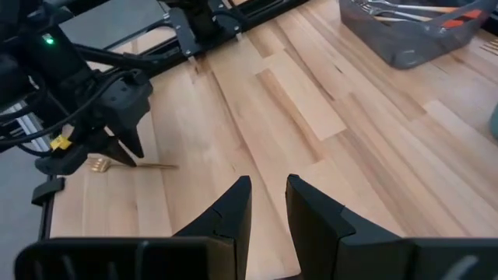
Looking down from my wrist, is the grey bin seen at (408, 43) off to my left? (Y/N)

N.

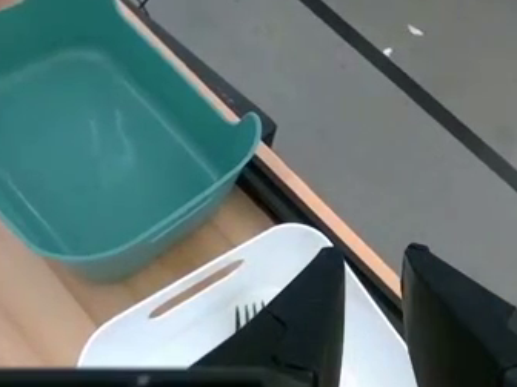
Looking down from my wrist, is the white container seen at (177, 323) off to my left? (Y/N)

Y.

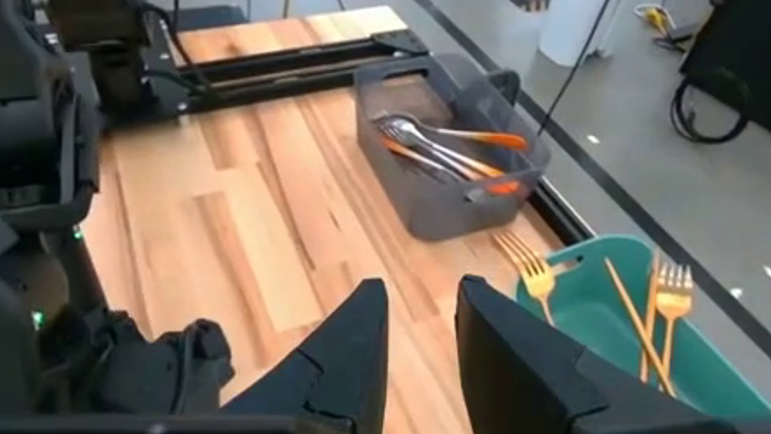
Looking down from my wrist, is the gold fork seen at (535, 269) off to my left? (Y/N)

N.

